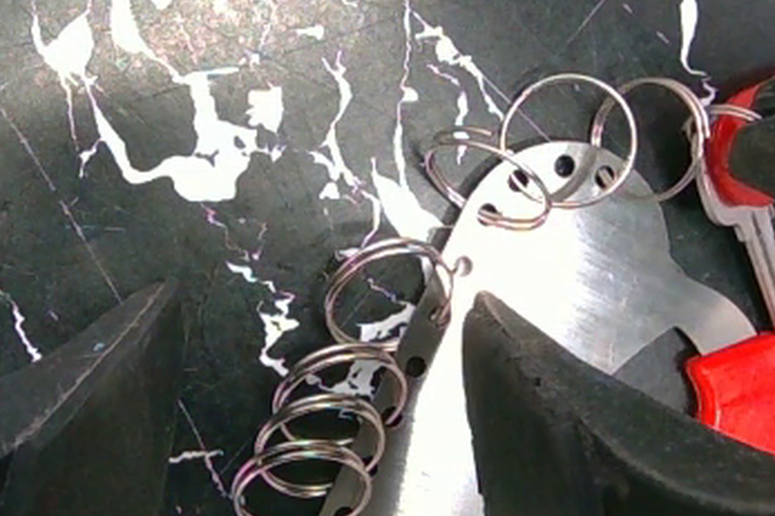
Say right or left: where is the red grip located at (x=742, y=380) relative to the gripper jaws in the photo?
Answer: right
Should a helper move the small metal key located at (x=753, y=226) left or right, as seen here, to put it in line with the gripper?
Answer: left
with the red grip located at (x=742, y=380) as reference, is the small metal key located at (x=753, y=226) up or down in the image
Answer: up
